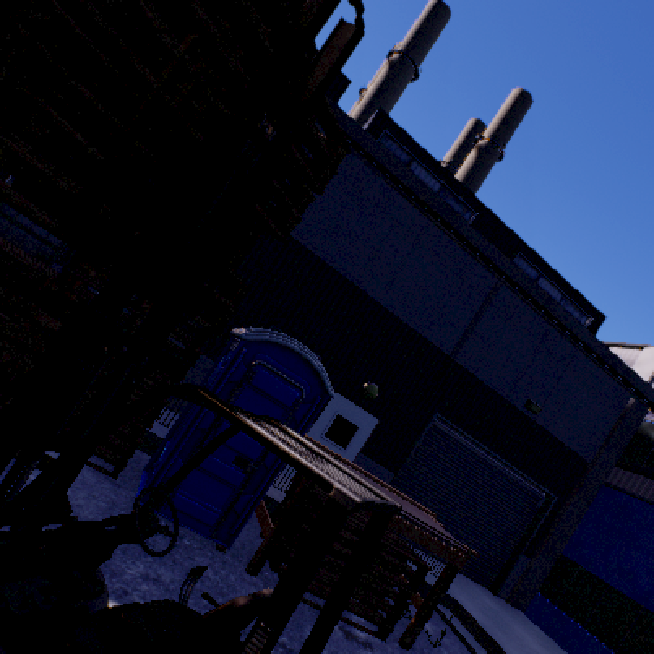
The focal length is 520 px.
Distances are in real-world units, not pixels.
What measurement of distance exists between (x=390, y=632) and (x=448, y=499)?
771cm

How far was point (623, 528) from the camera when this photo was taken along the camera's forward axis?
45.9 feet

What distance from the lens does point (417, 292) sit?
13.7m

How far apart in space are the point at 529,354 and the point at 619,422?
3.95 m

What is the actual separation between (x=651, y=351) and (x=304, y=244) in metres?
12.6

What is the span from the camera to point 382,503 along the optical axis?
2.30 metres

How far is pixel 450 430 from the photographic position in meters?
14.4

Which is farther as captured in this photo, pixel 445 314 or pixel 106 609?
pixel 445 314

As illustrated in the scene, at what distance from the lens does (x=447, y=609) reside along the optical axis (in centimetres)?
1073

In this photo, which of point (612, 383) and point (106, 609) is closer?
point (106, 609)

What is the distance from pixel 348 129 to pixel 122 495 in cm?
552

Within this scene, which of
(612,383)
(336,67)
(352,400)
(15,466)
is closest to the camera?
(15,466)

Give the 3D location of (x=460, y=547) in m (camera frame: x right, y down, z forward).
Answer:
(2.03, 3.37, 7.44)

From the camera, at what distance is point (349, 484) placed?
241cm

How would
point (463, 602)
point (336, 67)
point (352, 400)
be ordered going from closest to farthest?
1. point (336, 67)
2. point (463, 602)
3. point (352, 400)

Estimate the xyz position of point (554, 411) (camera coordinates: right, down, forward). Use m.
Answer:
(6.78, 2.53, 14.89)

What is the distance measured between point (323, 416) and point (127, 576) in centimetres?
848

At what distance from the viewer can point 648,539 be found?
1317 centimetres

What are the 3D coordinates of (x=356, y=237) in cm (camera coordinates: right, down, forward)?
(76, -213, 1324)

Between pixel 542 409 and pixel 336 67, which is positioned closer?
pixel 336 67

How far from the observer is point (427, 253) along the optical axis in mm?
13730

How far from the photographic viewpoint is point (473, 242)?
726 cm

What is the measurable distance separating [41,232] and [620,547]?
656 inches
